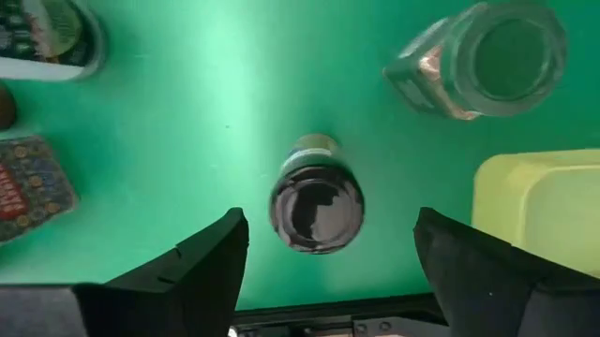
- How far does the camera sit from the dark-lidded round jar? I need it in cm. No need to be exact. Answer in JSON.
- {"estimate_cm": 13}
